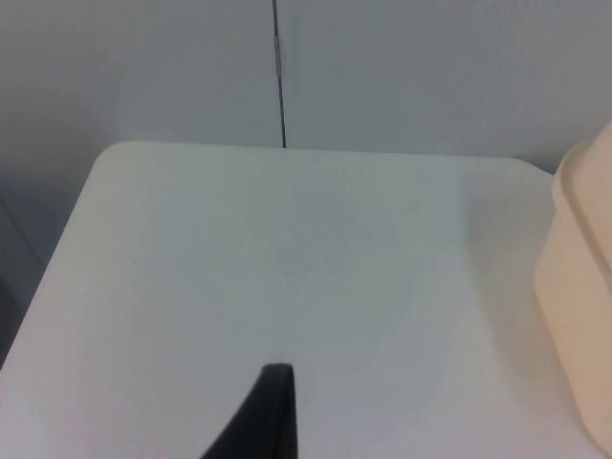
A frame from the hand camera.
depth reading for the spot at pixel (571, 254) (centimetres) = 46
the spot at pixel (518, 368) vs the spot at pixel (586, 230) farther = spot at pixel (518, 368)
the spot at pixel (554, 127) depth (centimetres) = 64
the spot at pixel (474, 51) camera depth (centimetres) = 58
